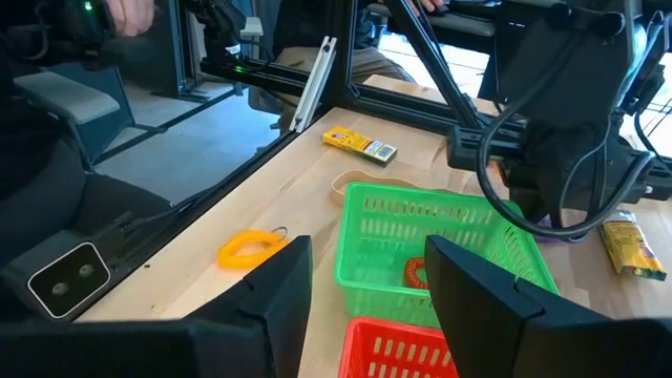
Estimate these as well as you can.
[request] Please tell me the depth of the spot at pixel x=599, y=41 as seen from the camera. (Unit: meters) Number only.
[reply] 0.184
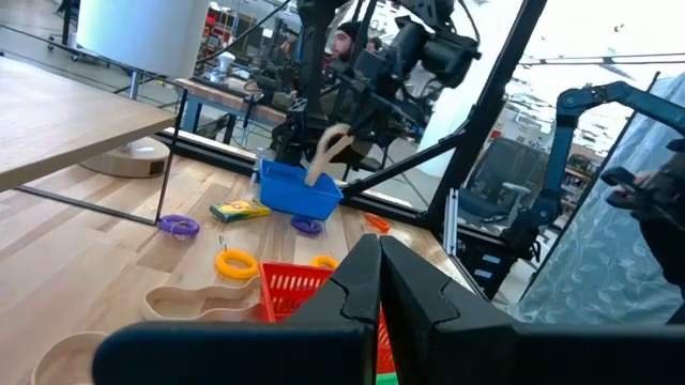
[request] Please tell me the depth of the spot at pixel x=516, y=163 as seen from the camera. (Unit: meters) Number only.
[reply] 2.624
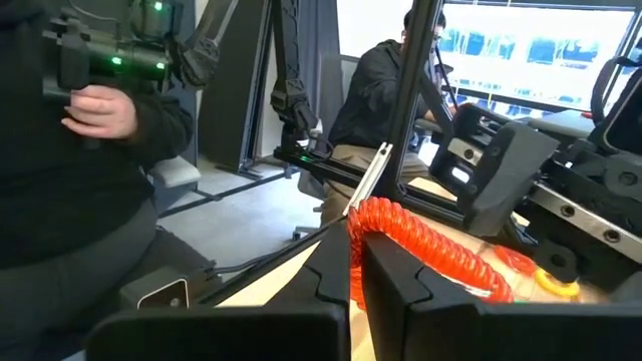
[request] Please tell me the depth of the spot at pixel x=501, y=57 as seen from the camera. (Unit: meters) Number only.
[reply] 3.240
